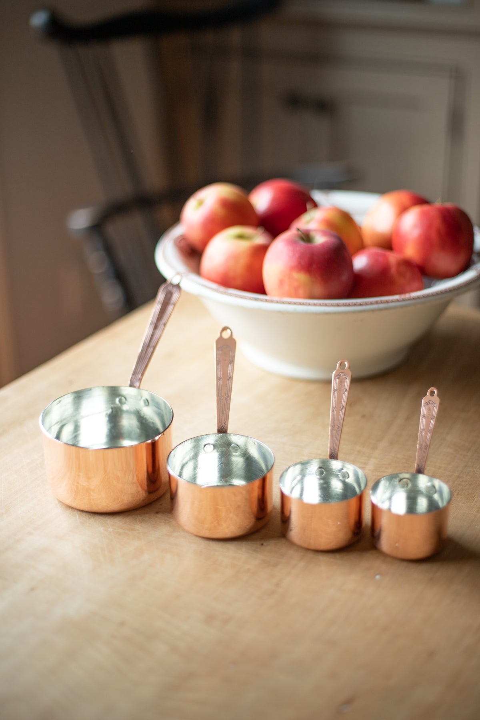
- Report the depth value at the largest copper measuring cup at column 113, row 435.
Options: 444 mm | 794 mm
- 794 mm
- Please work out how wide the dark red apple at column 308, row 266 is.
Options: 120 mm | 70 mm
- 70 mm
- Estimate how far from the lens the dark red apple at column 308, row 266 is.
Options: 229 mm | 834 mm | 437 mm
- 834 mm
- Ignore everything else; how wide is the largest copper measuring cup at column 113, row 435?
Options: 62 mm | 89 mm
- 89 mm
